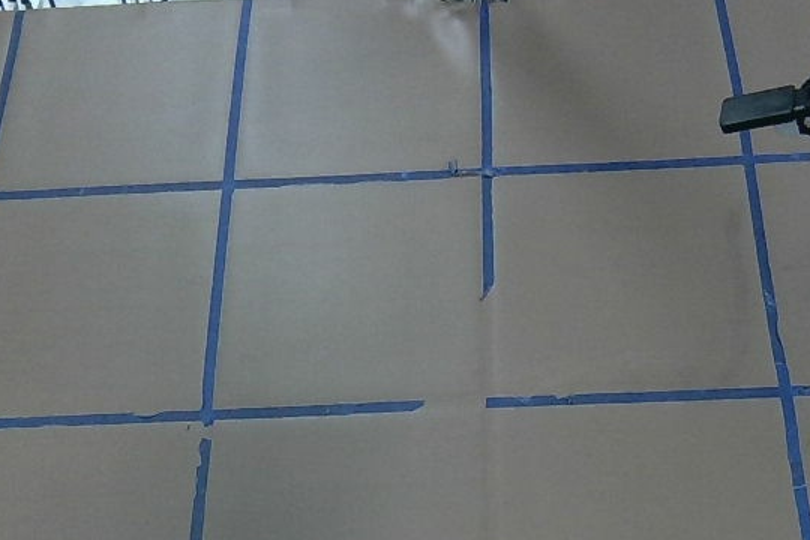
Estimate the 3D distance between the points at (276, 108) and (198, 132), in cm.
8.0
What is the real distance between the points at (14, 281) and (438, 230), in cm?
39.1
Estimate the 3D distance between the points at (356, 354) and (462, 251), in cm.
13.8
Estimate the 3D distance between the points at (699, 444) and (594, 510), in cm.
10.7
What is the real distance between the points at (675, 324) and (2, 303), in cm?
60.3
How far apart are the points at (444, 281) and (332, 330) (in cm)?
11.0
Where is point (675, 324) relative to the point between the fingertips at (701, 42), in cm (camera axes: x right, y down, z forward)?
6.3, 10.6, 38.0
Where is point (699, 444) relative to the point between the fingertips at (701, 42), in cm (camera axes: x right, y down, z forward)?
7.4, 20.9, 33.9
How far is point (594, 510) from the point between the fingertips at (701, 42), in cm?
40.8
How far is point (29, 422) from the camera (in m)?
0.90
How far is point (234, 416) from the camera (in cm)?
89.7
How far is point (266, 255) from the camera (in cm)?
95.4
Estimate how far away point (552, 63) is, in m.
1.03
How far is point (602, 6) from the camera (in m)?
1.05
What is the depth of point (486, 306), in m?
0.92
